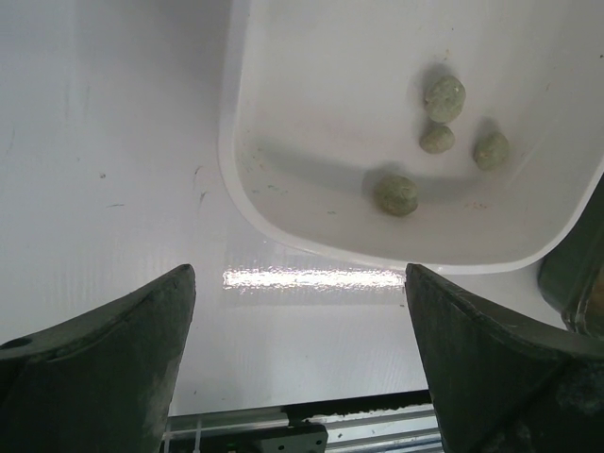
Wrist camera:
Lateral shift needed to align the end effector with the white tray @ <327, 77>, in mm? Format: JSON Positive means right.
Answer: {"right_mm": 20}
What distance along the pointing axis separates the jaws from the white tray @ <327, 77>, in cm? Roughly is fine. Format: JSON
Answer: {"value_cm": 17}
